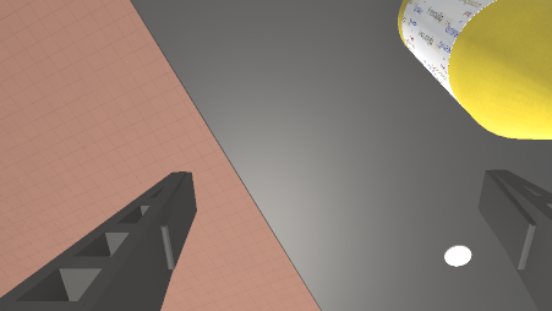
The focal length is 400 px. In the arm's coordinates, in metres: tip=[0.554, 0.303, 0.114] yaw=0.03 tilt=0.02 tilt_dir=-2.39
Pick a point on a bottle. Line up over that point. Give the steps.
Bottle: pixel (540, 70)
Where the gripper would land: (317, 32)
Gap right in the picture: about 0.078 m
Gap up in the picture: about 0.021 m (as if seen from straight overhead; perspective puts the point's pixel below the landing spot)
Picture right, in the arm's axes = (cos(yaw), sin(yaw)) = (cos(0.03), sin(0.03)) = (1.000, 0.030)
Picture up, in the arm's axes = (-sin(yaw), cos(yaw)) = (-0.030, 1.000)
Move = gap right * picture right + gap up * picture up = 0.078 * (1.000, 0.030) + 0.021 * (-0.030, 1.000) = (0.077, 0.023) m
Goal = tip + move = (0.554, 0.303) + (0.077, 0.023) = (0.631, 0.326) m
Distance to move = sqrt(0.077^2 + 0.023^2) = 0.080 m
Already lined up (within 0.02 m)? 0.080 >= 0.02, so no
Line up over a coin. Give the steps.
Coin: pixel (458, 255)
Where the gripper would land: (317, 32)
Gap right in the picture: about 0.139 m
Gap up in the picture: about -0.217 m
Picture right, in the arm's axes = (cos(yaw), sin(yaw)) = (cos(0.03), sin(0.03)) = (1.000, 0.030)
Picture up, in the arm's axes = (-sin(yaw), cos(yaw)) = (-0.030, 1.000)
Move = gap right * picture right + gap up * picture up = 0.139 * (1.000, 0.030) + (-0.217) * (-0.030, 1.000) = (0.146, -0.213) m
Goal = tip + move = (0.554, 0.303) + (0.146, -0.213) = (0.700, 0.090) m
Distance to move = sqrt(0.146^2 + (-0.213)^2) = 0.258 m
Already lined up (within 0.02 m)? 0.258 >= 0.02, so no
